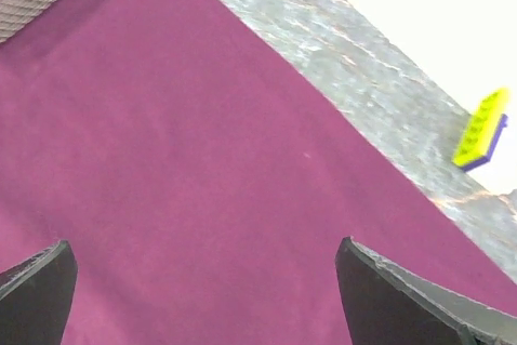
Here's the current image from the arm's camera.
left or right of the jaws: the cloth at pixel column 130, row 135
Pretty sure it's left.
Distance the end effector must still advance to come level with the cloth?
7.7 inches ahead.
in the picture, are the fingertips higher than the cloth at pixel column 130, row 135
No.
